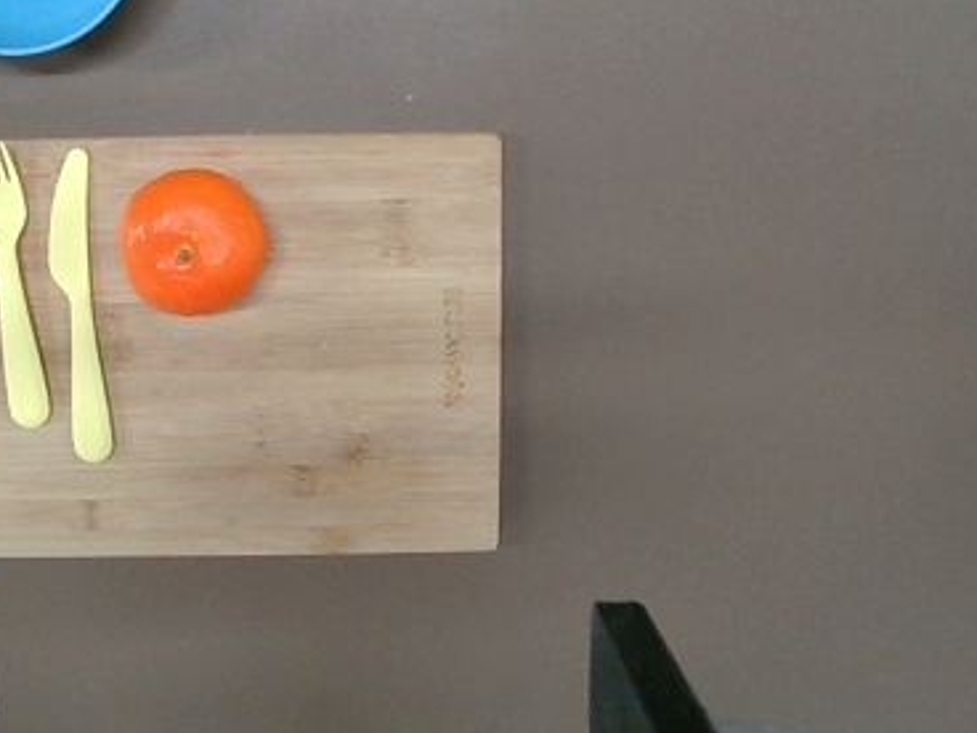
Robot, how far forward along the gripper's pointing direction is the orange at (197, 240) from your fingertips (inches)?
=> Along the tool axis, the orange at (197, 240) sits beyond the tool tip by 13.7 inches.
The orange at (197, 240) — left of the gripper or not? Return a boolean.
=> true
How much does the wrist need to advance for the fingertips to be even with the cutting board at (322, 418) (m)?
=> The along-axis distance from the fingertips to the cutting board at (322, 418) works out to 0.407 metres.
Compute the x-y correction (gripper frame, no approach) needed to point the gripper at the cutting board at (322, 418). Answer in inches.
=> To line the gripper up with the cutting board at (322, 418) in its own frame, it should move 0.4 inches left and 2.9 inches down.
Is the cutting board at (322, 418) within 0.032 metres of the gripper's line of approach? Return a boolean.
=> false
